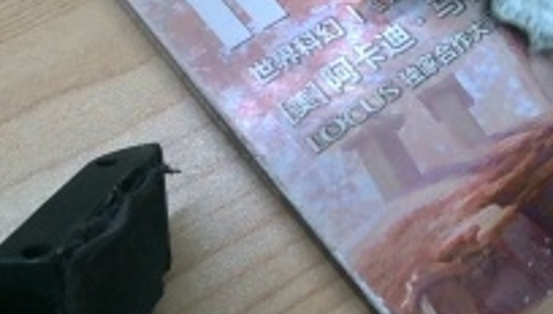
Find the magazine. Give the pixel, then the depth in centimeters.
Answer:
(448, 177), 10.4 centimeters

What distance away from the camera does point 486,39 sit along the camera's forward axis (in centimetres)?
11.5

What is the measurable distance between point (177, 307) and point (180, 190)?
0.021 m

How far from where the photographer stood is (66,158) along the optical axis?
0.366ft

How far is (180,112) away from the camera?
0.380ft

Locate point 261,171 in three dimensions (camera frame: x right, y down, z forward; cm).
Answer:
(-0.2, 0.3, 10.8)

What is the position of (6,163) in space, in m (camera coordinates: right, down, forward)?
(-0.049, 0.001, 0.111)

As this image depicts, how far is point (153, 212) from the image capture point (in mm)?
85

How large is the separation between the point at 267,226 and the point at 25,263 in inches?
2.01

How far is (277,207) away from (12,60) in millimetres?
61

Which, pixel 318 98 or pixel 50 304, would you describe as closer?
pixel 50 304

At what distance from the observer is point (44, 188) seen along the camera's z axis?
109mm

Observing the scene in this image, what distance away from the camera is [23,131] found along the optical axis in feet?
0.372

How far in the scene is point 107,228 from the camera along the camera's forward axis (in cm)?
7.2

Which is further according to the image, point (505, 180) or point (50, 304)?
point (505, 180)

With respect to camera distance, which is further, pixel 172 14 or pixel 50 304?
pixel 172 14

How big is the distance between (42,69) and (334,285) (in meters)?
0.071

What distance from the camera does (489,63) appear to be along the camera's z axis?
113mm
